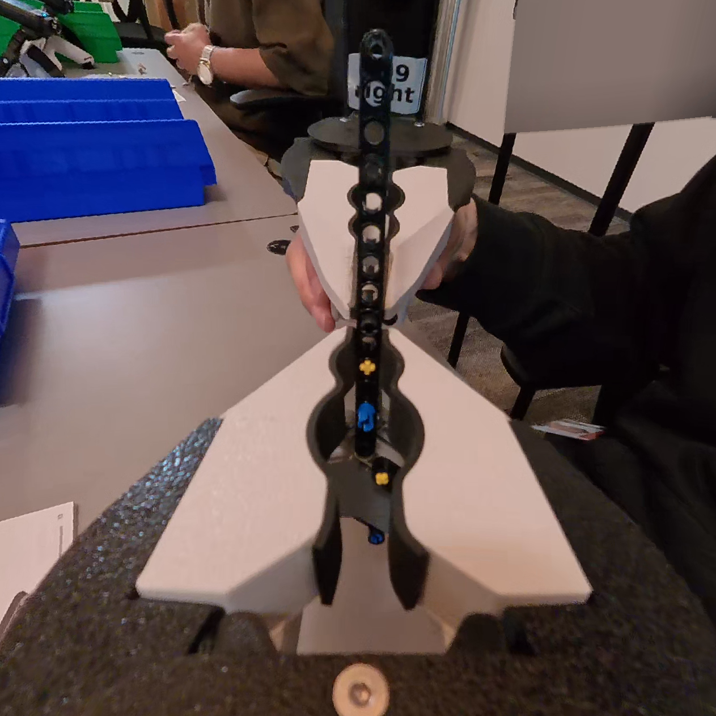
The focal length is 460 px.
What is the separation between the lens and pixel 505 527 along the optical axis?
0.072 meters

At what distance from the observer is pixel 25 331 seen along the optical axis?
38.0cm

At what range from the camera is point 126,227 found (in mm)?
540

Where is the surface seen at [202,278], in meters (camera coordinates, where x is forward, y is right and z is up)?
(0.465, -0.156, 0.078)

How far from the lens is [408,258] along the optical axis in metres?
0.167

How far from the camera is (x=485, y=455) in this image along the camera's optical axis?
0.284ft

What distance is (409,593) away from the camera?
0.075 m

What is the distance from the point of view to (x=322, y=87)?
1017 mm

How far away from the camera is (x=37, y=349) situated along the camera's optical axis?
365 mm

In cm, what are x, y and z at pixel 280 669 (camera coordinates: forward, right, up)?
(5.0, -0.9, -3.6)

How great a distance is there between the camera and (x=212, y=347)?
382 mm
